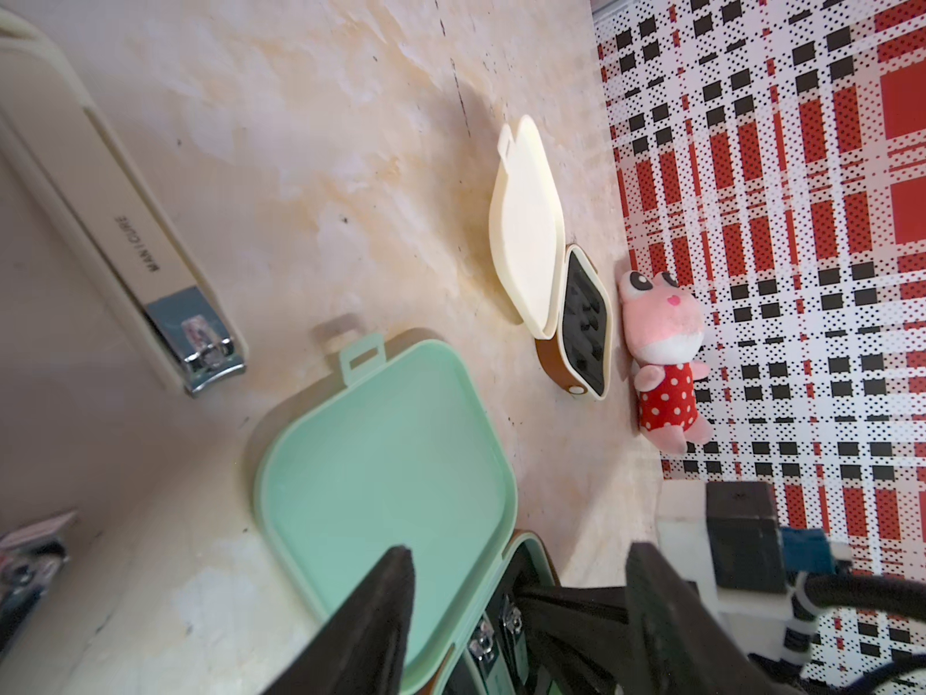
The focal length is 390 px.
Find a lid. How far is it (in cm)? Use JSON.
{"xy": [388, 469], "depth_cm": 16.2}
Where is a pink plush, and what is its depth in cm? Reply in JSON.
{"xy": [661, 312], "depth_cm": 43.5}
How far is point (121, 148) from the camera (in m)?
0.098
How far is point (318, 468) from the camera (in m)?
0.136
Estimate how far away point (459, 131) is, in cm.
23.1
